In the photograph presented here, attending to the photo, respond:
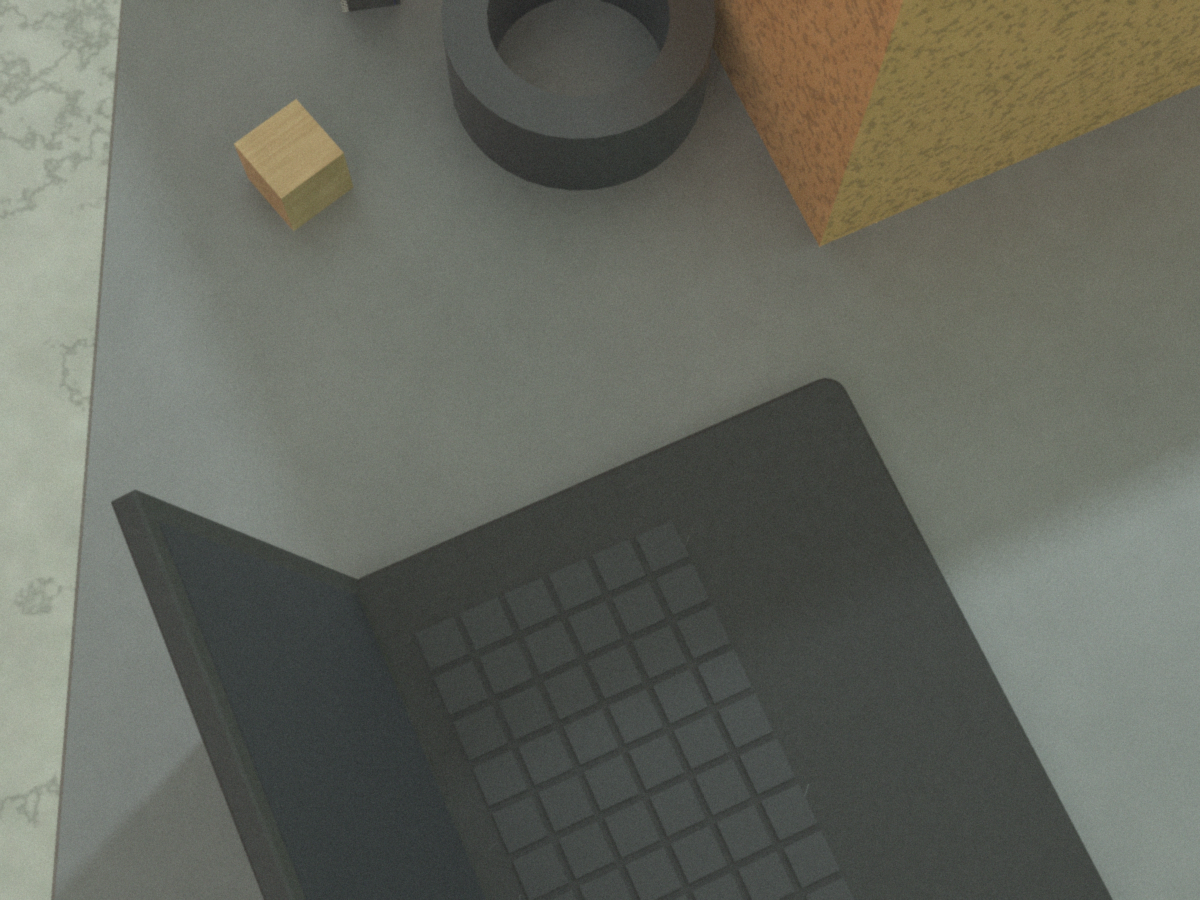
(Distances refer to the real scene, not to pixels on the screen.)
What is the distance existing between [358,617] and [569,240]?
0.191 m

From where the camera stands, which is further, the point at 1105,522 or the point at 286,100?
the point at 286,100

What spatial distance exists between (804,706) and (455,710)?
0.135 metres

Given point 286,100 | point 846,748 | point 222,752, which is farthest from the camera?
point 286,100

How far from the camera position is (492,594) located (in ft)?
2.183

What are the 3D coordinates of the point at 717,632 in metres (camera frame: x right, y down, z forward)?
(0.046, 0.072, 0.661)

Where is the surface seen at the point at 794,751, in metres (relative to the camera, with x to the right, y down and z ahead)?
(0.075, 0.116, 0.649)

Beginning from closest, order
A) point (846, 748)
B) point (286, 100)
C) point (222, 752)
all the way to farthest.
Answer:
point (222, 752)
point (846, 748)
point (286, 100)

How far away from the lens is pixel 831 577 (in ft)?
2.196

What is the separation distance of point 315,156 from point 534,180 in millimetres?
95

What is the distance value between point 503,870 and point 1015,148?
367mm

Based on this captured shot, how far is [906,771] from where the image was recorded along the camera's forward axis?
2.125 ft

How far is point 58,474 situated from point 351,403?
0.925m

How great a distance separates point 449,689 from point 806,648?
0.460 ft

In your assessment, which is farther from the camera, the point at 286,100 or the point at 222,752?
the point at 286,100

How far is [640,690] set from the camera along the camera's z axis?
0.655m

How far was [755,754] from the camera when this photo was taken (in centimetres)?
64.8

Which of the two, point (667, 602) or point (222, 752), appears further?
point (667, 602)

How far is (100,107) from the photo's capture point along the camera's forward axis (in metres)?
1.646

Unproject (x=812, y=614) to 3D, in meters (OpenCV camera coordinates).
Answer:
(0.084, 0.065, 0.665)

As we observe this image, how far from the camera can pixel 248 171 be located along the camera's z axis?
71.5 cm

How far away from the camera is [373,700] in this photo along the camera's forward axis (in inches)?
23.86

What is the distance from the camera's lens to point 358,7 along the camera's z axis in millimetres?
751
